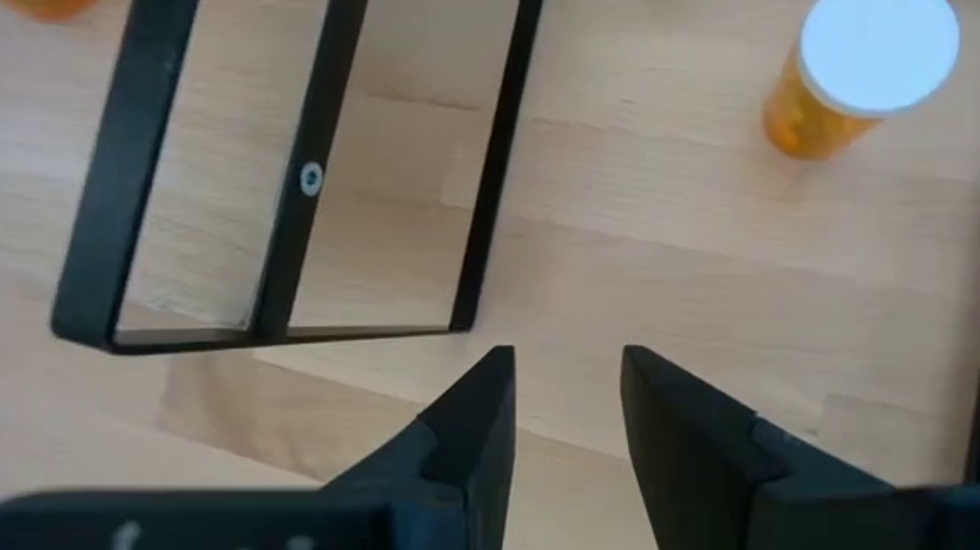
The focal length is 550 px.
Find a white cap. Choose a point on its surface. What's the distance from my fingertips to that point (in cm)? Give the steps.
Where the fingertips would meet: pixel (580, 364), depth ≈ 10.9 cm
White cap: pixel (877, 55), depth ≈ 16.8 cm
Ahead = object depth − fingertip depth = 16.8 − 10.9 = 5.9 cm
Right of the fingertips ≈ 9.7 cm
Down from the fingertips ≈ -8.5 cm
Straight-line distance = √(ahead² + right² + down²) = √(5.9² + 9.7² + (-8.5)²) = 14.2 cm
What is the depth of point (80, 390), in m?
0.305
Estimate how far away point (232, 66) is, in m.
0.300
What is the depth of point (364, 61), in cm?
28.2
